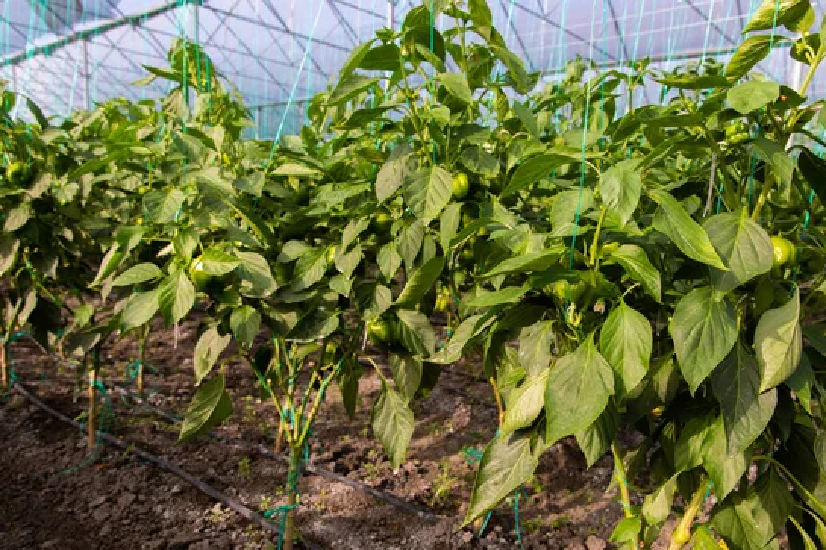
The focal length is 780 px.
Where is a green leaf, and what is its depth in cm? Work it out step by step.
Location: (576, 391)
Edge pixels: (553, 443), (593, 338)
Apparent size = √((593 - 553)² + (443 - 338)²) = 112 px
Physical size ≈ 12.4 cm
Depth = focal length × physical size / apparent size = 780 × 12.4 / 112 = 86.4 cm
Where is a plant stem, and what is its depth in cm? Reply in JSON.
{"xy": [629, 514], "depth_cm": 109.3}
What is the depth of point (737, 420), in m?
0.870
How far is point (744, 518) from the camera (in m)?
0.955
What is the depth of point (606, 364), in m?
0.866
